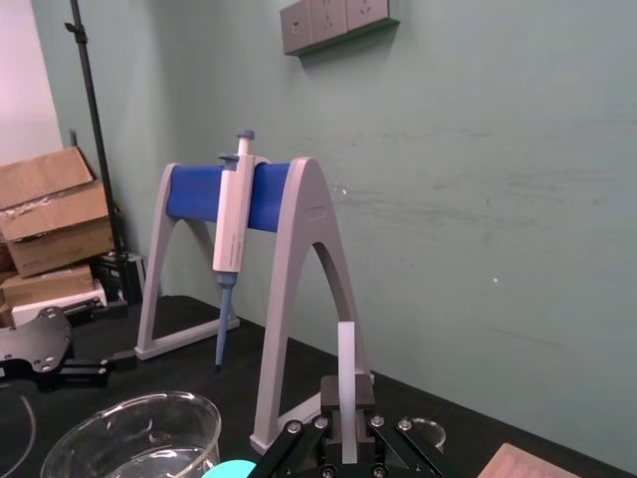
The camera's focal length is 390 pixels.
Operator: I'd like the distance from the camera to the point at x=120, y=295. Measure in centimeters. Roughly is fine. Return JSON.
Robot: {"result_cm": 158}
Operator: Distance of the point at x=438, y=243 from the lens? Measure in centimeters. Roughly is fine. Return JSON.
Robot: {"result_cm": 69}
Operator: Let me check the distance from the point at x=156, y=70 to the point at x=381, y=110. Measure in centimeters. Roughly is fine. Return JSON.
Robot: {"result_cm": 90}
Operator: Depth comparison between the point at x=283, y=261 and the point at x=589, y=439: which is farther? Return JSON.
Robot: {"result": "point at x=589, y=439"}
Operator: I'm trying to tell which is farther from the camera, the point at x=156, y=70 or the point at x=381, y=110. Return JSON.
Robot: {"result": "point at x=156, y=70"}
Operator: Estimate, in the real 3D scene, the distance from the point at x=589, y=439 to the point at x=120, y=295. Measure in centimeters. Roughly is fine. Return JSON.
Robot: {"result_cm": 157}
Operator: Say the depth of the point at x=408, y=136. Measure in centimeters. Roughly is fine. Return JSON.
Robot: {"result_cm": 69}
